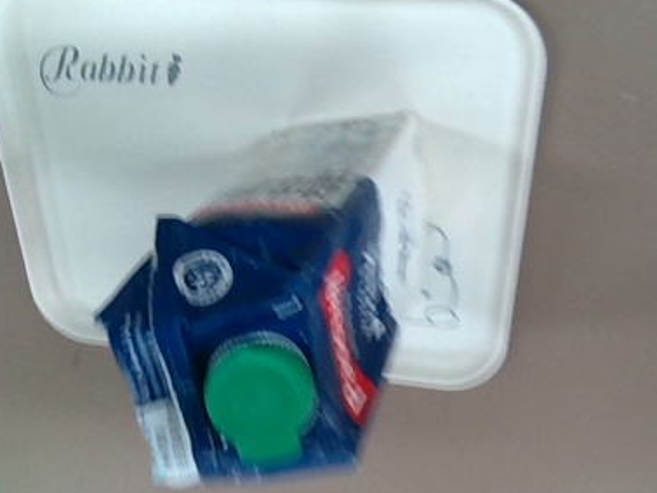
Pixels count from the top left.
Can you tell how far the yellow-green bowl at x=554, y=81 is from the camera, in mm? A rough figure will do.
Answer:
Can't see any yellow-green bowl.
How far off is the surface at x=299, y=127 from the surface at x=362, y=238, in mm? A rough figure will do.
Answer:
149 millimeters.
Is the camera more than 300 millimeters away from the milk at x=261, y=356? Yes or no?
Answer:
No.
